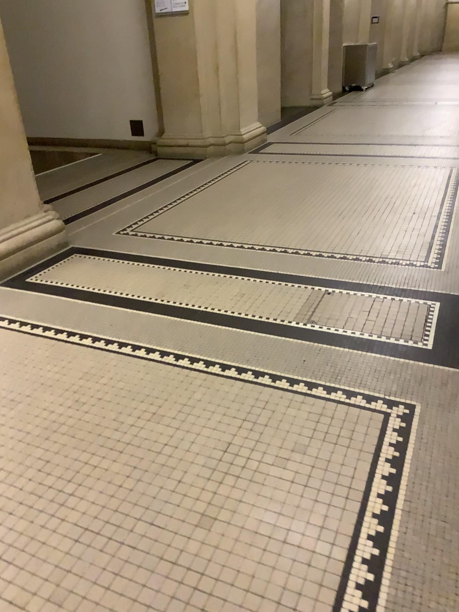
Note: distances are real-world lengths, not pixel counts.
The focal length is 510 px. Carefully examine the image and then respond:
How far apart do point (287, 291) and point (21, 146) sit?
202 cm

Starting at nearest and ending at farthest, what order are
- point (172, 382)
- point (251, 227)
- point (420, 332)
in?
1. point (172, 382)
2. point (420, 332)
3. point (251, 227)

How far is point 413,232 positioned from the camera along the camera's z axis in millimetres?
3645

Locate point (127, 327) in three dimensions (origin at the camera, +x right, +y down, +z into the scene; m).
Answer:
(-0.52, 0.15, 2.62)

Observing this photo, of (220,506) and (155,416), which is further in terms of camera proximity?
(155,416)

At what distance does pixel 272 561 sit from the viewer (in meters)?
1.40

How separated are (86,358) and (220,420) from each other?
2.60 ft

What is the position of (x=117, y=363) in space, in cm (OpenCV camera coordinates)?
(-51, 29, 232)

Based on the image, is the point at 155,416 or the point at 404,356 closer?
the point at 155,416

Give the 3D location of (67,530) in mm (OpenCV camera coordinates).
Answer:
(-485, 694, 1525)

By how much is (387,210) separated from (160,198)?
6.65 feet

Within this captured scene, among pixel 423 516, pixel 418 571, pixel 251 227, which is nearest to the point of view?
pixel 418 571

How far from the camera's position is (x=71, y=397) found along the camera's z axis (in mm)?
2127

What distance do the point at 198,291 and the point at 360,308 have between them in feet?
3.03

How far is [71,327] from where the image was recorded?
2650mm

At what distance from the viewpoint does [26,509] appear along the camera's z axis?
1610 mm

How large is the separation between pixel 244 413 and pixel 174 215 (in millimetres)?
2648

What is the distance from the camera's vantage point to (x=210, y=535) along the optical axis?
1.49 metres

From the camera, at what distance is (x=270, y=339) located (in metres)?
2.44

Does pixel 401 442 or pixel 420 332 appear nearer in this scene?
pixel 401 442

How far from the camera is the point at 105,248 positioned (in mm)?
3650

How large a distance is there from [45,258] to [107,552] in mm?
2452

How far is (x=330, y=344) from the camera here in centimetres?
238
